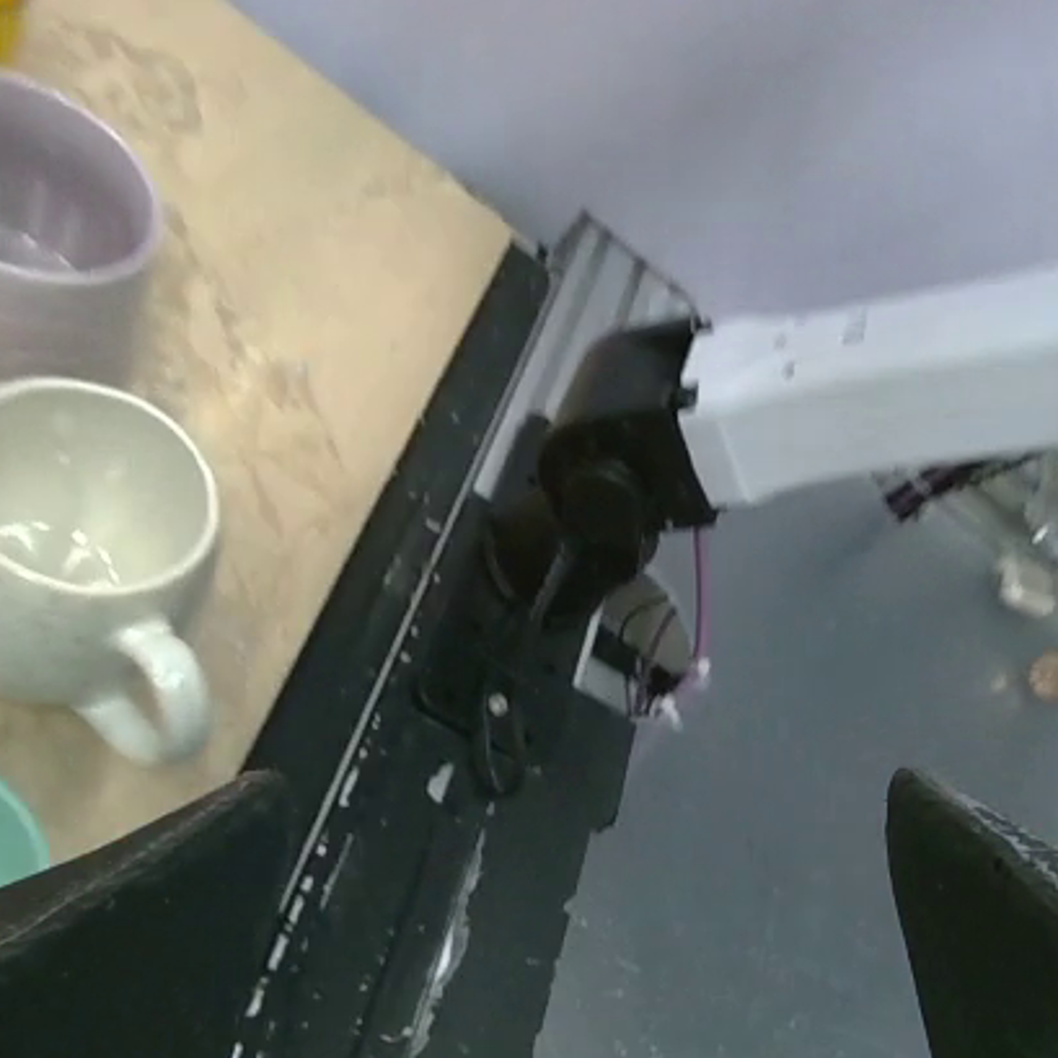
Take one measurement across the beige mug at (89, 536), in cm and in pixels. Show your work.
Actual span ≈ 10.3 cm
Opposite edges: (15, 699), (149, 405)
Apparent span = √((149 − 15)² + (699 − 405)²) = 323 px
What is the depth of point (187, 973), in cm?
11.4
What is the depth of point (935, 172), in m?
0.605
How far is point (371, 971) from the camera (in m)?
0.377
